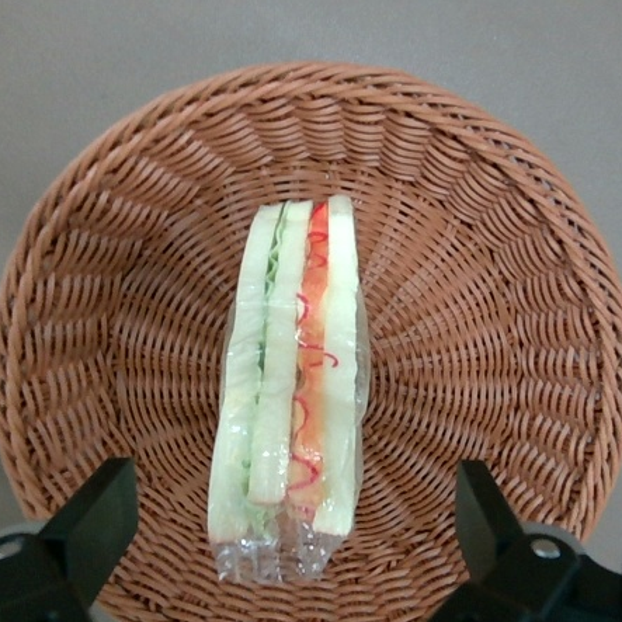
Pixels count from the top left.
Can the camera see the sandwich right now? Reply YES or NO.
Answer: YES
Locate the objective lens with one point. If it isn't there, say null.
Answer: null
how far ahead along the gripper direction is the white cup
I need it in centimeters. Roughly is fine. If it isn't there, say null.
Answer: null
